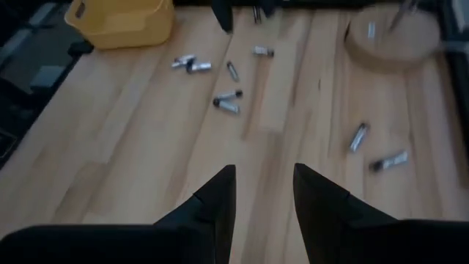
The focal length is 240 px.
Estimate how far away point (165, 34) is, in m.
0.506
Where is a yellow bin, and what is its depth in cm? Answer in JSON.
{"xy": [118, 23], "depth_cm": 56.9}
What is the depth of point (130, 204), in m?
0.354
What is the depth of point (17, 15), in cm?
203.0
